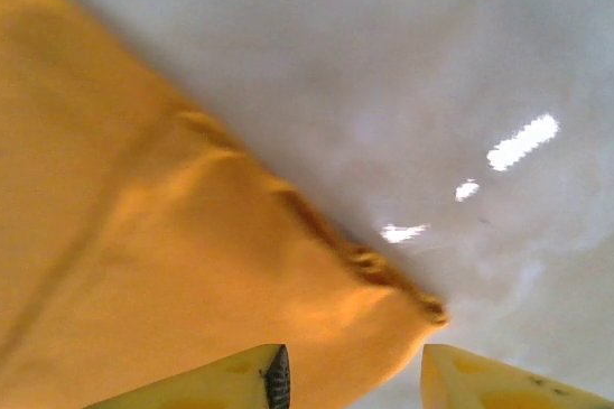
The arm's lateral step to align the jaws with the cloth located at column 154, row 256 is 6 cm left.
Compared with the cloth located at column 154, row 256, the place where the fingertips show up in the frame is lower.
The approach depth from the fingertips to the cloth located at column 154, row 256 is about 3 cm.
